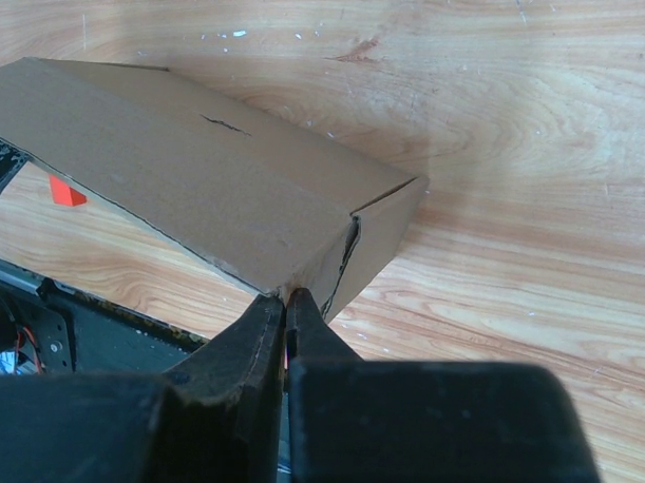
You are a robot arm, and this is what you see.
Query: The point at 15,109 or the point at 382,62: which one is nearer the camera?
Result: point at 15,109
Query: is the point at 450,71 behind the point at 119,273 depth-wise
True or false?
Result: False.
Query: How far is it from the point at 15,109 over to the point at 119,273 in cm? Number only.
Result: 20.6
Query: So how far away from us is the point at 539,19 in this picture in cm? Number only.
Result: 19.0
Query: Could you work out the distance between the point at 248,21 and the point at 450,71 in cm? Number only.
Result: 11.6
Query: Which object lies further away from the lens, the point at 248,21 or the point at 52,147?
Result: point at 248,21
